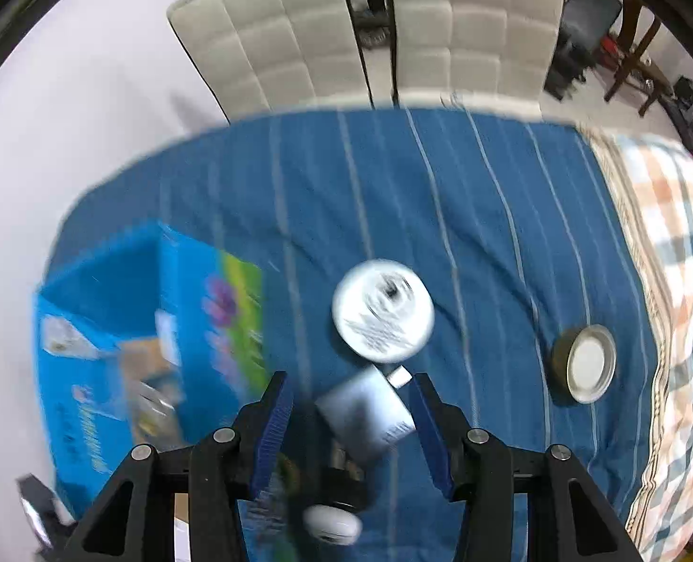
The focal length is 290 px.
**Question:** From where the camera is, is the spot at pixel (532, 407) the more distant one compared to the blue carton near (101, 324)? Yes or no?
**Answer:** no

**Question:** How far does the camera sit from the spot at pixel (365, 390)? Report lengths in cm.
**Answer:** Depth: 20.2 centimetres.

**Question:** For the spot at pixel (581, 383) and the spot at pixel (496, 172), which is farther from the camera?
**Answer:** That's the spot at pixel (496, 172).

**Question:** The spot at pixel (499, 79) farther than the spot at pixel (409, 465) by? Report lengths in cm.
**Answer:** Around 32.8 centimetres, I think.

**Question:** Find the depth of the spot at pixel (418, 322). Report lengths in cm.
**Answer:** 20.1 centimetres.

